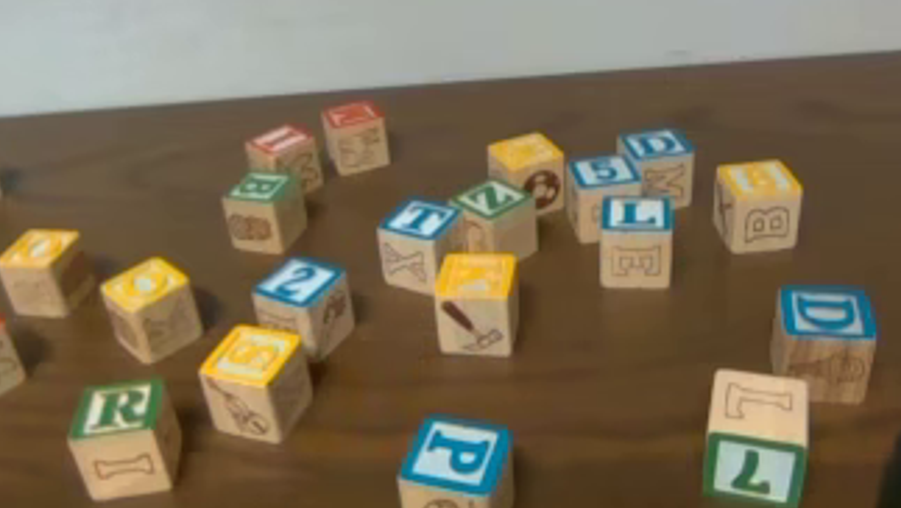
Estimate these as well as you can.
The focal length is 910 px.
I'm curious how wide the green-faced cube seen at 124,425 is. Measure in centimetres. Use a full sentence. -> The real width of the green-faced cube seen at 124,425 is roughly 3.8 cm.
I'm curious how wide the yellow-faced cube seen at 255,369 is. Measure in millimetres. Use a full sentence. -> A grasp on the yellow-faced cube seen at 255,369 requires a jaw opening of about 43 mm.
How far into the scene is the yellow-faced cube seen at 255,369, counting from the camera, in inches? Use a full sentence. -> The distance from the camera to the yellow-faced cube seen at 255,369 is 13.1 in.
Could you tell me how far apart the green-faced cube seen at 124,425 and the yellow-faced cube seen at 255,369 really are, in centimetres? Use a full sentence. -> The distance from the green-faced cube seen at 124,425 to the yellow-faced cube seen at 255,369 is 4.9 cm.
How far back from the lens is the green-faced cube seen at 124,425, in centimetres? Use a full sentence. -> The z-distance from the camera to the green-faced cube seen at 124,425 is 31.5 cm.
